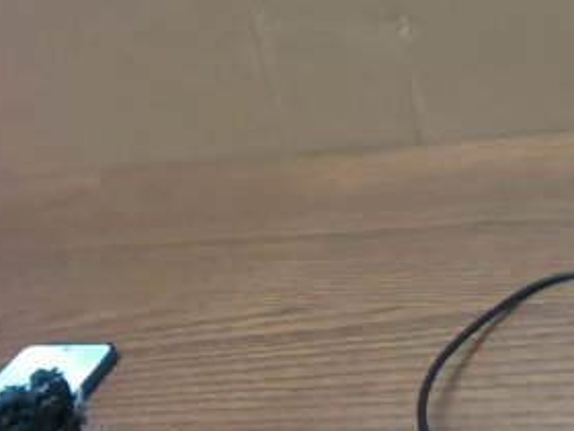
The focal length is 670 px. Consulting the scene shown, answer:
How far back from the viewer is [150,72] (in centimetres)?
72.8

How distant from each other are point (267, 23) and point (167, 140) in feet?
0.614

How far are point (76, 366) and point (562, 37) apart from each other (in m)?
0.453

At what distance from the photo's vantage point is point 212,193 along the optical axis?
26.41 inches

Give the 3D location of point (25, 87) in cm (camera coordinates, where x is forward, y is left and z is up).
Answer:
(80.2, 28.4, 14.4)

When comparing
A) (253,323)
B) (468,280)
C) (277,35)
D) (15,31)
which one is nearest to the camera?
(468,280)

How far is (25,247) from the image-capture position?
68.0 centimetres

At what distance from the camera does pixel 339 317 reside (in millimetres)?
437

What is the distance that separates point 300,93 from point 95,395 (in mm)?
347

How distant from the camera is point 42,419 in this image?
9.2 centimetres

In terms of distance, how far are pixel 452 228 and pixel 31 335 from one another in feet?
1.028

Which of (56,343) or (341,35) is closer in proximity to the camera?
(56,343)

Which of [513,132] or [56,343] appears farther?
[513,132]

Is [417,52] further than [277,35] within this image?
No

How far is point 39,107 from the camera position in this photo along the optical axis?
80.7 cm

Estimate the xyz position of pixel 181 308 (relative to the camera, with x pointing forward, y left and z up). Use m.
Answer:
(0.502, 0.071, -0.065)

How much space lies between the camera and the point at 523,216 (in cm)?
47.5

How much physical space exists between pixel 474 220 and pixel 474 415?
0.193m

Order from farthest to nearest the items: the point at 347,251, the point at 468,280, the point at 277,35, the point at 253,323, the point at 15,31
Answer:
1. the point at 15,31
2. the point at 277,35
3. the point at 347,251
4. the point at 253,323
5. the point at 468,280

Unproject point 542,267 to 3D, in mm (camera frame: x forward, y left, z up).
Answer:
(414, -166, -35)

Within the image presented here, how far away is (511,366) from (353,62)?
1.208 feet

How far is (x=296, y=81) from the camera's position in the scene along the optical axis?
66.6 centimetres

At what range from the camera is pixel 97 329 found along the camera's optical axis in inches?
20.11
